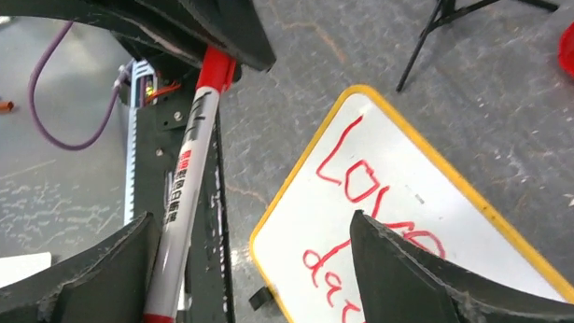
I'm aiming for the marker located at (x=217, y=73): left or right from here?
A) left
B) right
A
Would the marker located at (x=217, y=73) remain out ahead of the end effector after it moves 0.1 meters forward?
A) Yes
B) No
B
depth of the whiteboard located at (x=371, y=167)
A) 0.748 meters
B) 0.284 meters
C) 0.461 meters
B
